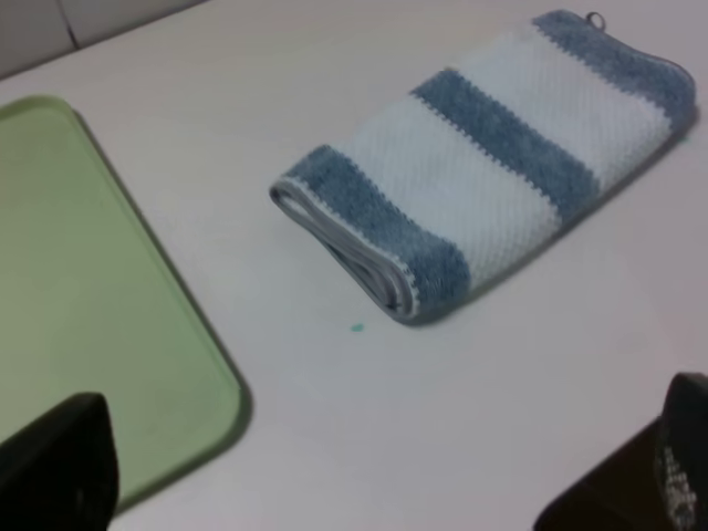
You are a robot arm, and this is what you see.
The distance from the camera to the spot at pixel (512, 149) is 20.6 inches.
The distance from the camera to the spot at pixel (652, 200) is 21.1 inches.
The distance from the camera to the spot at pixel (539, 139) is 20.7 inches.
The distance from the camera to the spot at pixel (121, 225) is 20.6 inches.
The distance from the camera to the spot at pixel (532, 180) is 19.9 inches.
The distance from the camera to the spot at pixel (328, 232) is 19.2 inches.
